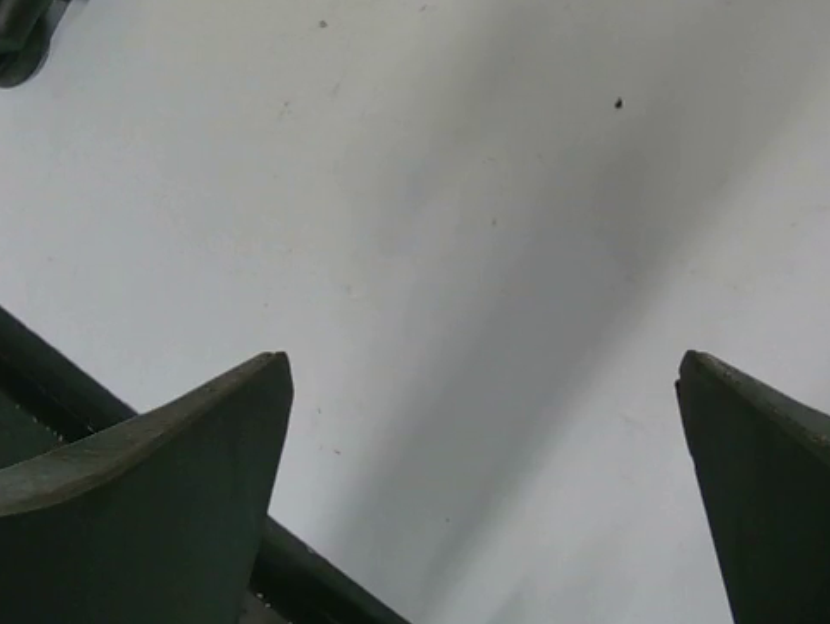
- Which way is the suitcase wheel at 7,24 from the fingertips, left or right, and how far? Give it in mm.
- 258 mm to the left
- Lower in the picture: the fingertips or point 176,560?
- point 176,560
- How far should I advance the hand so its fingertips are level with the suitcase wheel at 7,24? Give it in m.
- about 0.259 m
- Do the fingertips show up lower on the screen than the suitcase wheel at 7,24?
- yes
